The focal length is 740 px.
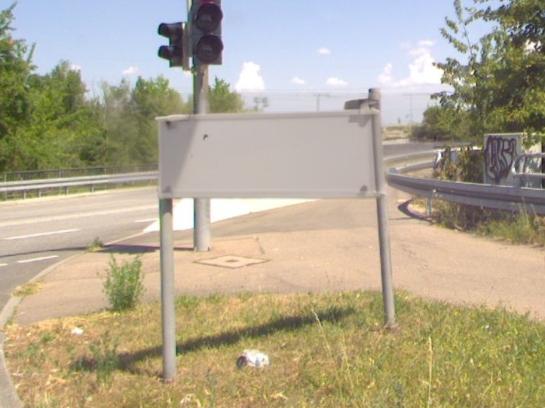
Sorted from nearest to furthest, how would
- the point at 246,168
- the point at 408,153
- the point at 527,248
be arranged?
the point at 246,168, the point at 408,153, the point at 527,248

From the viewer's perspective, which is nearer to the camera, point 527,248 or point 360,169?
point 360,169

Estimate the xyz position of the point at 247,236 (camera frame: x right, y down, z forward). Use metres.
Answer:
(-0.32, 0.45, 11.10)

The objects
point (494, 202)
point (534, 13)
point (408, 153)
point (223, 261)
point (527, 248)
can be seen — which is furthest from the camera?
point (534, 13)

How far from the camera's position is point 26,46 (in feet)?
118

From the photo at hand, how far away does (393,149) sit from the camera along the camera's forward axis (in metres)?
4.99

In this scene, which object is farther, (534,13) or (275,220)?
(275,220)

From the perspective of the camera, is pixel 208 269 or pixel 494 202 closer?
pixel 208 269

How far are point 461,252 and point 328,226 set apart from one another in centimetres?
355

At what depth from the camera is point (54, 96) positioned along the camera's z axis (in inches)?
1615

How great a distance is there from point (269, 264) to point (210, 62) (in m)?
2.66

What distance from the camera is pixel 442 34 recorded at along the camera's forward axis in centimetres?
1847

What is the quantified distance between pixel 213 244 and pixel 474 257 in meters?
3.90

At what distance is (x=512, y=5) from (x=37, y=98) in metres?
29.5

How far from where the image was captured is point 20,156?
40.0 m

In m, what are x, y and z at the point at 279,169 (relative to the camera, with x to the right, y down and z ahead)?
(0.06, -0.21, 4.67)

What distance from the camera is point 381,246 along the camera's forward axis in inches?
367

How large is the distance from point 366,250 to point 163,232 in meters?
4.63

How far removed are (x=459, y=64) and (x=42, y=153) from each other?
75.7 feet

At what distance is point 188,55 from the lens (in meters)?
9.93

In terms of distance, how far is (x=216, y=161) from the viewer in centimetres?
451

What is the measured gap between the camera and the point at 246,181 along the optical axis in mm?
4586

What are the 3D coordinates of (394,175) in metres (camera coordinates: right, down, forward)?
(0.85, -0.18, 5.05)
